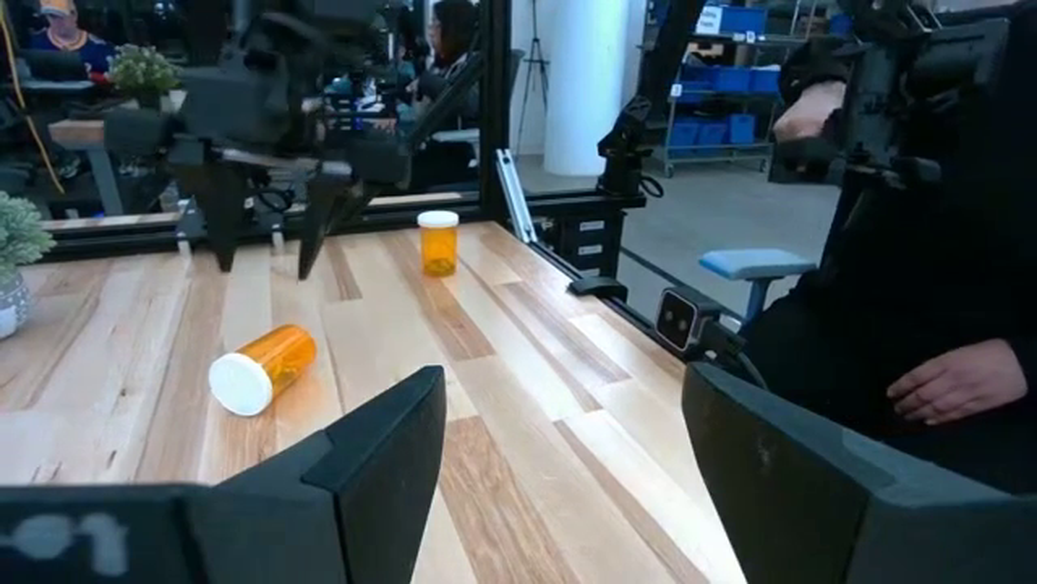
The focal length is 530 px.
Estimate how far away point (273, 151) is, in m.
0.343
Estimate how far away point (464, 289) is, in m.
0.583
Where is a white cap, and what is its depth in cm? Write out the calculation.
Location: (238, 380)
Opposite edges: (216, 360), (264, 408)
Size in the image = sqrt((264 - 216)^2 + (408 - 360)^2) = 68 px
True size ≈ 4.6 cm
Depth = focal length * true size / size in the image = 530 * 4.6 / 68 = 35.9 cm
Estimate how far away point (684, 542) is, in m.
0.285
